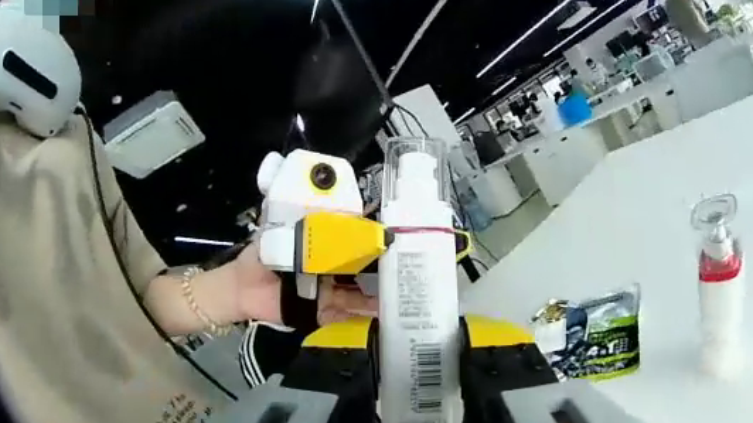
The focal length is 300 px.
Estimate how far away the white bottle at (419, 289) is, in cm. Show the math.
Actual size ≈ 2.8 cm
Edge pixels: (380, 289), (456, 289)
Size in the image = 456 - 380 = 76 px
Depth = focal length · actual size / size in the image = 300 · 2.8 / 76 = 11.1 cm
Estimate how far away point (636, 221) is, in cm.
47.2
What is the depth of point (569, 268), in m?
0.491
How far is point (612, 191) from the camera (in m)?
0.683
